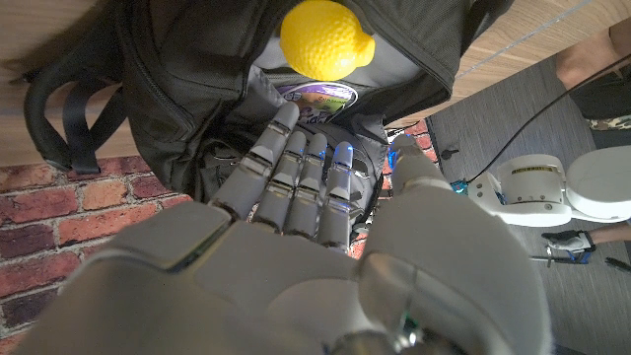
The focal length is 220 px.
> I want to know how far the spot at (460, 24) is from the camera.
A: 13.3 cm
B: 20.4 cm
B
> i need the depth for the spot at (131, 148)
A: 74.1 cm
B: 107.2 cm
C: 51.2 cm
C
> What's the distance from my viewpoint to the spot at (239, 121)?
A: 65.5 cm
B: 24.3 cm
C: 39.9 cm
B
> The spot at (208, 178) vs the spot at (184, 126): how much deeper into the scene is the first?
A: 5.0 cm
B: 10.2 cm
B
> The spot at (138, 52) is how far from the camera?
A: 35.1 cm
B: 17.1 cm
B
